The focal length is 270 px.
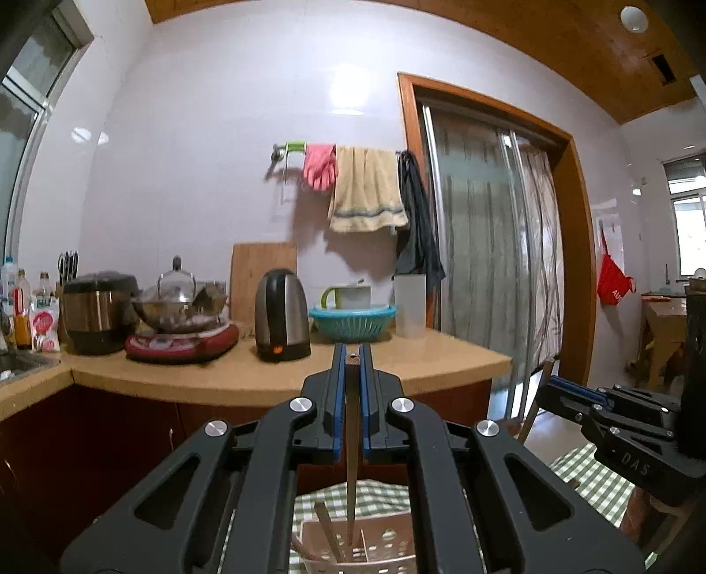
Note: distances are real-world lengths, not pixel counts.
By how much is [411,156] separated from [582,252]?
1.504m

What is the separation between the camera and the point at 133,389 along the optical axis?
416mm

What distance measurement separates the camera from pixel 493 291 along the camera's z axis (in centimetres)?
150.3

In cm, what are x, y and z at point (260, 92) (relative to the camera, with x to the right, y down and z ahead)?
(-44.5, -92.8, 101.4)

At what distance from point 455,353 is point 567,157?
194.8 cm

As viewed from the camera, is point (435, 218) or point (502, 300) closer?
point (435, 218)

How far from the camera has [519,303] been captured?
1427mm

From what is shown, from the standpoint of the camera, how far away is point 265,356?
644 mm

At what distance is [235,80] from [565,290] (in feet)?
8.444

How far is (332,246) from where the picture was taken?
3.525 ft

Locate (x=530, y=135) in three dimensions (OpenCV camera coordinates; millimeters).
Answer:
(1298, -1093, 1451)

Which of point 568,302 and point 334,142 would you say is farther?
point 568,302

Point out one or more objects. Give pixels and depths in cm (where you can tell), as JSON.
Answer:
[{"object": "pale perforated utensil basket", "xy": [380, 548]}, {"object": "red cooker", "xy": [181, 340], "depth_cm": 58.8}, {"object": "wooden chopstick", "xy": [352, 446]}, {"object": "green checked tablecloth", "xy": [591, 481]}, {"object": "teal colander", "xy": [353, 322], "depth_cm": 79.8}, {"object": "kettle", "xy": [283, 327], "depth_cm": 63.7}]

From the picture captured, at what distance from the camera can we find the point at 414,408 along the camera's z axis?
0.075m

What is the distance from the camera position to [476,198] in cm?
149.3

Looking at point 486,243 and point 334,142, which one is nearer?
point 334,142

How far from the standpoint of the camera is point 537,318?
1.600 metres

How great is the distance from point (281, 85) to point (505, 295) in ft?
5.658
